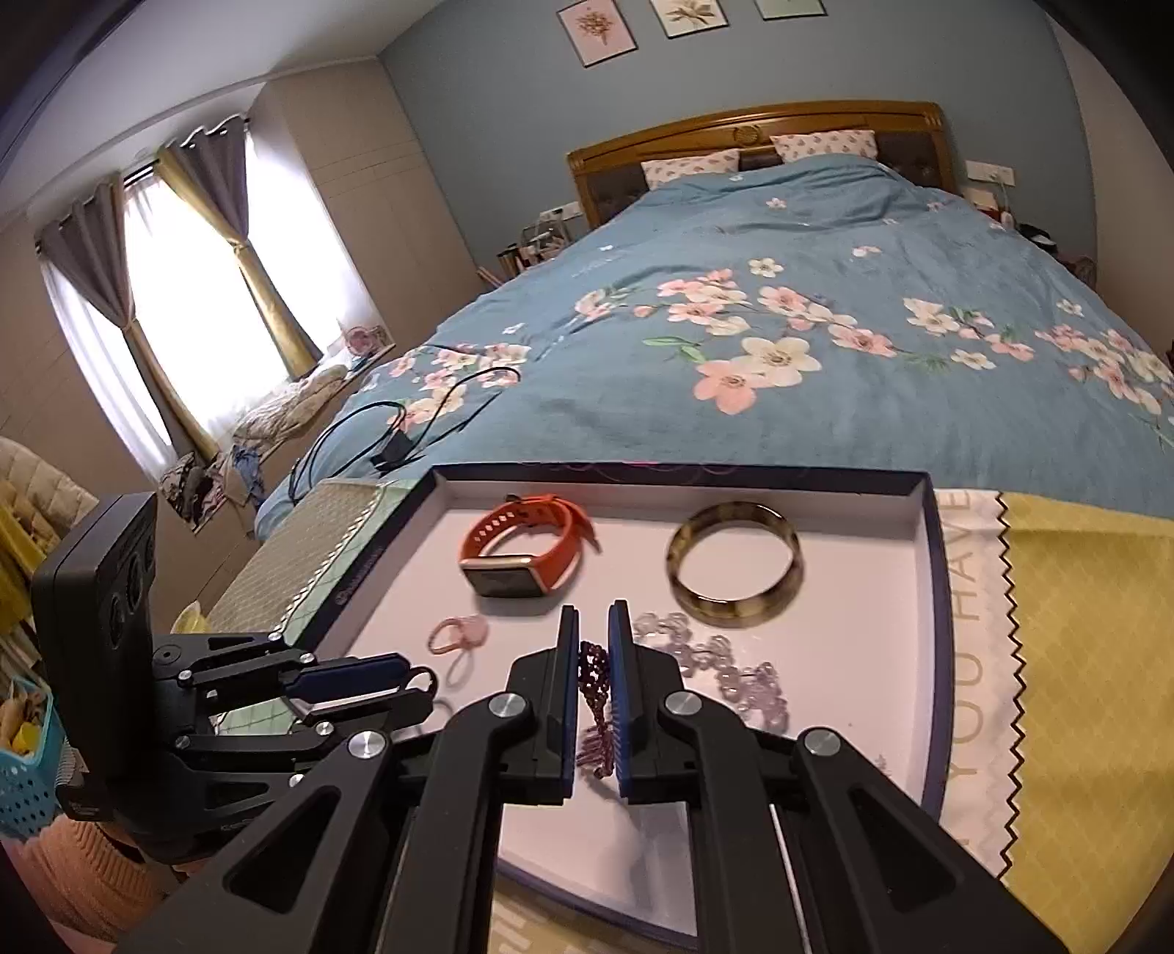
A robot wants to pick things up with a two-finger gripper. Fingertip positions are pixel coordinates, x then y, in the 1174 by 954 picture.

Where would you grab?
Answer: [[454, 575], [583, 578]]

